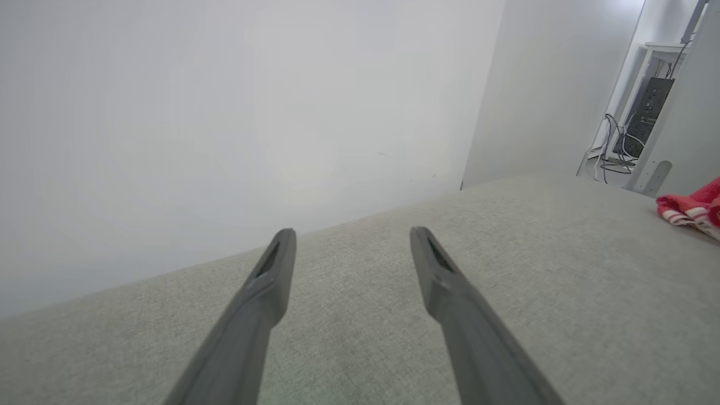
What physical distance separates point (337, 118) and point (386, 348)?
320mm

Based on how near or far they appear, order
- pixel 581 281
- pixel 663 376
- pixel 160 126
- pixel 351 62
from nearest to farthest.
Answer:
pixel 663 376, pixel 581 281, pixel 160 126, pixel 351 62

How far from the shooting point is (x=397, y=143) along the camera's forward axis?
498 mm

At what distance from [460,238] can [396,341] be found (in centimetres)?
13.3

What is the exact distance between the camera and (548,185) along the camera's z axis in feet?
1.336

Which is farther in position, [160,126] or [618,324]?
[160,126]

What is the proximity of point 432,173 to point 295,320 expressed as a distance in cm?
46.4

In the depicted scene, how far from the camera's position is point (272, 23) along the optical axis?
31.0 cm

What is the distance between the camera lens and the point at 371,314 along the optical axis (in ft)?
0.622

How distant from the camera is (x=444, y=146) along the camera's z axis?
22.68 inches

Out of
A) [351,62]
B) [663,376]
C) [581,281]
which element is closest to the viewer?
[663,376]

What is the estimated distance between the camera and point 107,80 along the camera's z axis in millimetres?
248

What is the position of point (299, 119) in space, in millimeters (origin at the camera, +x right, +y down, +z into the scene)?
(-80, -110, 376)

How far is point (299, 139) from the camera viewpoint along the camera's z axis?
386 mm

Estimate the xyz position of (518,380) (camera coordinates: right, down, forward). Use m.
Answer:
(0.031, 0.035, 0.056)

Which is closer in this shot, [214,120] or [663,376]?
[663,376]

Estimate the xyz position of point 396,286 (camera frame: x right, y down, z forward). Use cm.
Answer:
(2.7, 6.1, 21.4)

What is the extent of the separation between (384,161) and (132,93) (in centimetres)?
35.1

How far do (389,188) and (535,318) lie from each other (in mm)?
358

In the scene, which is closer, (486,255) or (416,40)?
(486,255)

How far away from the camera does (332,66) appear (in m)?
0.374

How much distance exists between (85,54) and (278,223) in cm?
27.2

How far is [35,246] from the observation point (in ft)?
0.852
